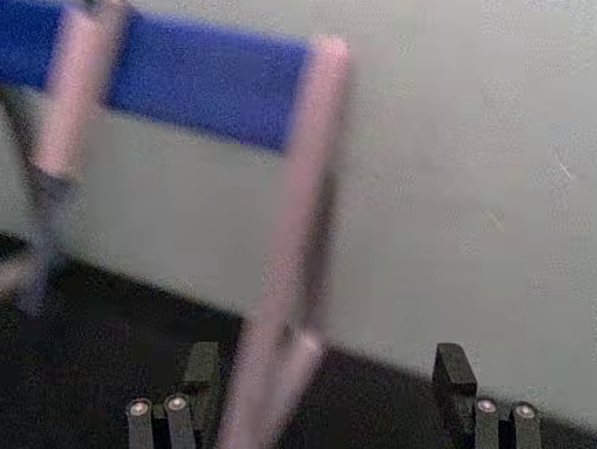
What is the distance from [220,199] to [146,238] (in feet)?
0.317

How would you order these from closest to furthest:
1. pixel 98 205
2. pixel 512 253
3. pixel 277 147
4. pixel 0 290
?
1. pixel 277 147
2. pixel 512 253
3. pixel 0 290
4. pixel 98 205

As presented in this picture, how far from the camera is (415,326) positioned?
47.8 cm

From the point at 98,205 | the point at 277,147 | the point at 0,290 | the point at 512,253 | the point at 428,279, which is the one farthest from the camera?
the point at 98,205

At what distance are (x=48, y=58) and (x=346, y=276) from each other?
0.294 m

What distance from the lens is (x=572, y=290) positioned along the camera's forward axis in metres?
0.425

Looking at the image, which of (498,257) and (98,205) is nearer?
(498,257)

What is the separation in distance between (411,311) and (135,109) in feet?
0.927

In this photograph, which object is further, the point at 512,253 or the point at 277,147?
the point at 512,253

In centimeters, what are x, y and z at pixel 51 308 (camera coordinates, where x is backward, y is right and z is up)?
(-49.4, -22.3, -7.5)

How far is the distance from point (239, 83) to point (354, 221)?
0.179 meters

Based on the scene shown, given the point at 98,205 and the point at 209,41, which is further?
the point at 98,205

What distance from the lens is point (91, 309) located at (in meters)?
0.500

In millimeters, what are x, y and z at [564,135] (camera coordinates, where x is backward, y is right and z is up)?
(-389, 195, 65)

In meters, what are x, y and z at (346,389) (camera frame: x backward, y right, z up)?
(-0.455, 0.040, -0.135)

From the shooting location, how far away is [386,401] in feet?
1.469

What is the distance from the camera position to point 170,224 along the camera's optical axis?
20.83 inches

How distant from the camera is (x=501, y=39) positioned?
380mm

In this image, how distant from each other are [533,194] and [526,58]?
10.2 centimetres

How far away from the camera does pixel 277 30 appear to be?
430mm

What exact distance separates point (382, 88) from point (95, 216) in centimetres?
32.1

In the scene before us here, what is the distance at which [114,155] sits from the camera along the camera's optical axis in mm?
524

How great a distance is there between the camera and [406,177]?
437 mm
